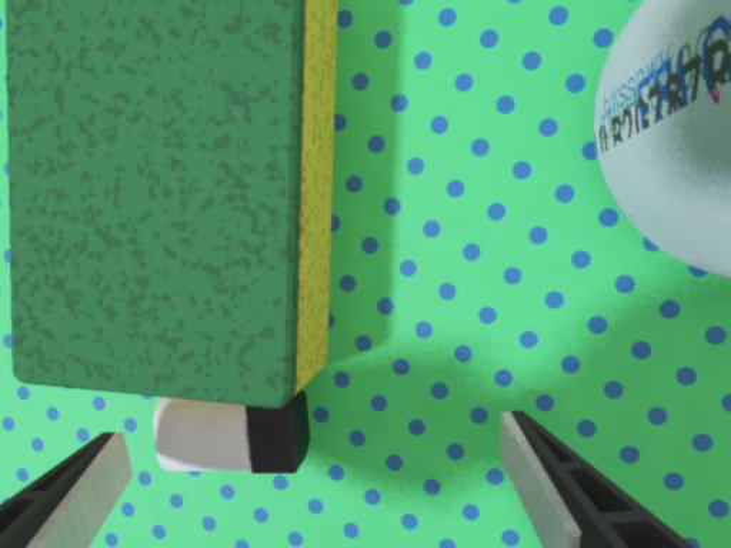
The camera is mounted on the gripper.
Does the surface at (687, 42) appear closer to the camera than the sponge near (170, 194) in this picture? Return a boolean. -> true
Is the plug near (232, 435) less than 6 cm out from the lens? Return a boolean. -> false
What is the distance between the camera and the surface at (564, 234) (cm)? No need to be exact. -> Seen from the camera, the surface at (564, 234) lies at a depth of 11 cm.
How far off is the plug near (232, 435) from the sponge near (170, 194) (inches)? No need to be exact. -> The distance separating the sponge near (170, 194) and the plug near (232, 435) is roughly 2 in.
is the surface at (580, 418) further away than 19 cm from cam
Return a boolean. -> false
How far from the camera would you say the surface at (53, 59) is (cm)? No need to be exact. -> The camera is separated from the surface at (53, 59) by 9 cm.
